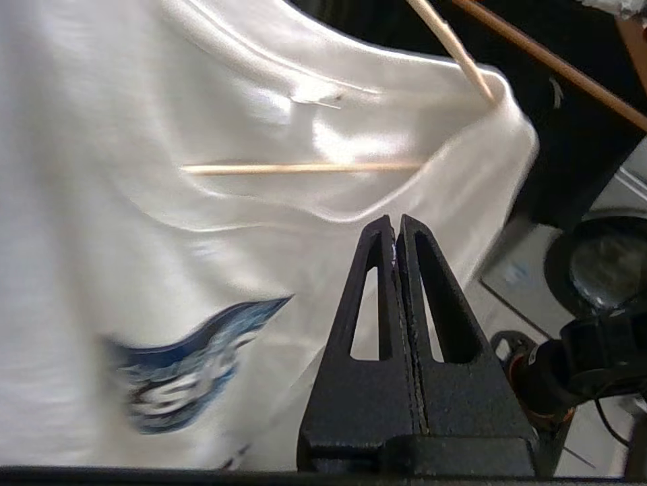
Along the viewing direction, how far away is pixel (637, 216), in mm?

1006 mm

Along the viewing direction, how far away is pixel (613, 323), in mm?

417 mm

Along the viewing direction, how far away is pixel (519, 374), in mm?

546 mm

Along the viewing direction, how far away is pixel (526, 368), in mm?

531 mm

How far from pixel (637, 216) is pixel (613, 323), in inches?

30.3 in

